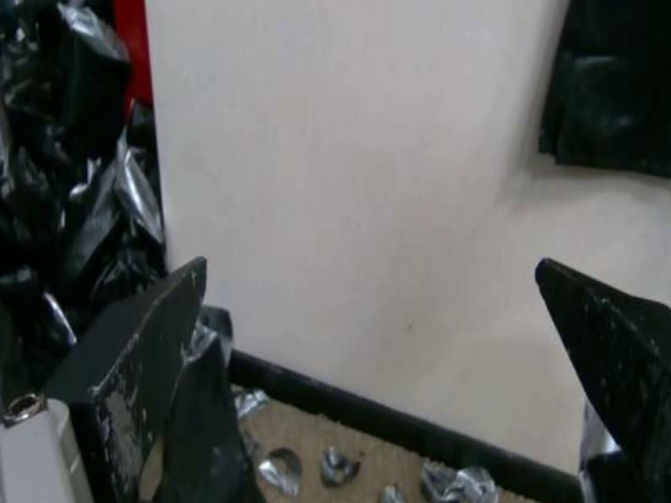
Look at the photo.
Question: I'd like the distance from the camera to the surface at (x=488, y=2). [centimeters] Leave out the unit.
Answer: 37.4

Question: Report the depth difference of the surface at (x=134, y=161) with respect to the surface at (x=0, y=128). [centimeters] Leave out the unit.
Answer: 12.3

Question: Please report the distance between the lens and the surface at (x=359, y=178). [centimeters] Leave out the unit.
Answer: 47.7

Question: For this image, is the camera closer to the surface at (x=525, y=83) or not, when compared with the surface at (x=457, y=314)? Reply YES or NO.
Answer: YES

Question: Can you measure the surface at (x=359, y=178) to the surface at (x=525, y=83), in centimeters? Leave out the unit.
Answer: 18.8

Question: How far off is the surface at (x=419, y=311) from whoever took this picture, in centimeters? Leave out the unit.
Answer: 52.2

